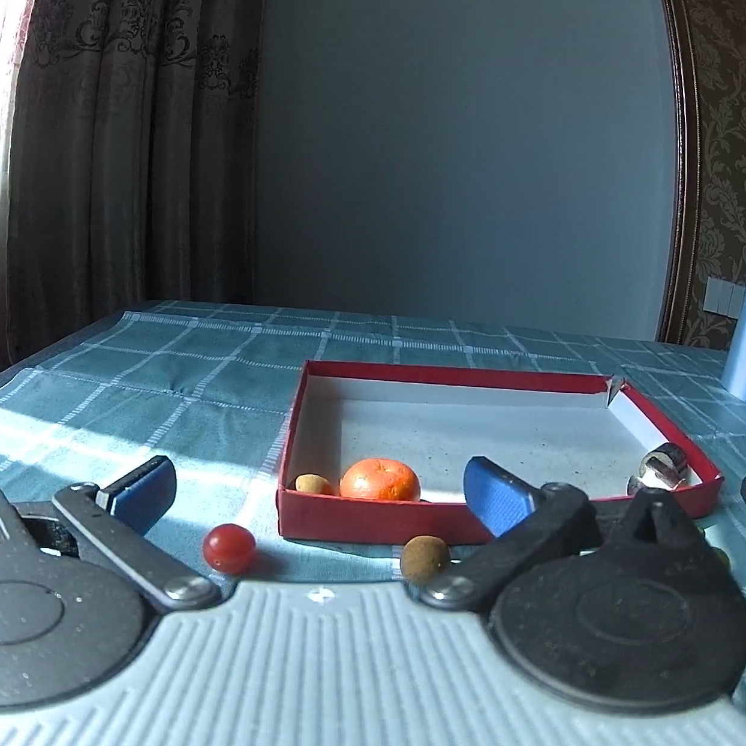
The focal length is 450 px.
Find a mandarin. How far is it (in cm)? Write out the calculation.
Position in the image: (380, 480)
Endpoints: (340, 479), (418, 479)
Span in the image = 418 - 340 = 78 px
True span ~ 4.2 cm
Depth = focal length * true span / span in the image = 450 * 4.2 / 78 = 24.2 cm
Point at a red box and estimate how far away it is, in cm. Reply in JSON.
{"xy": [374, 519], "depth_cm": 21.6}
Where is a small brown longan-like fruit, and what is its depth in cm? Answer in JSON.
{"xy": [425, 559], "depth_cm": 19.1}
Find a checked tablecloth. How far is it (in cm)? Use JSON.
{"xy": [152, 384], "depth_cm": 39.4}
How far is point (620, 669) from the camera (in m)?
0.035
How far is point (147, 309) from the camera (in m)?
0.668
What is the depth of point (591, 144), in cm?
94.2
